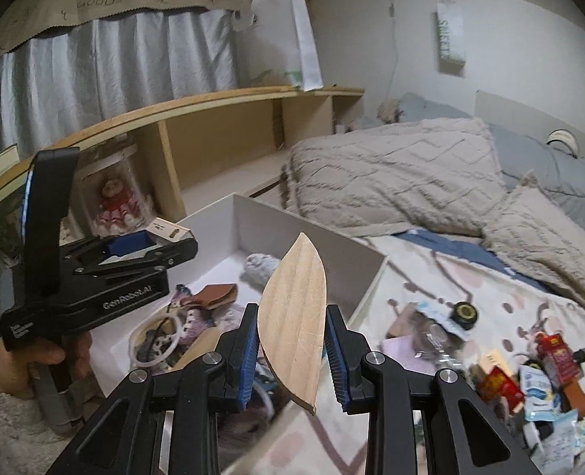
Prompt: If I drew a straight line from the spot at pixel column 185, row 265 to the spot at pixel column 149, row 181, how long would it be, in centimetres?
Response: ~30.7 centimetres

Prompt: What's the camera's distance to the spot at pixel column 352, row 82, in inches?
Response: ~42.5 inches

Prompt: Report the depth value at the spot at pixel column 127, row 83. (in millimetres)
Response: ~526 millimetres

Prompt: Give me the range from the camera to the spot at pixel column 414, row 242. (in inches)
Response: ~18.9 inches

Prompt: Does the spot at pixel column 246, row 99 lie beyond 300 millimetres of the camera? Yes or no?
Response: yes

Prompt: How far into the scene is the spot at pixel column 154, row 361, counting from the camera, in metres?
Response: ~0.219 metres

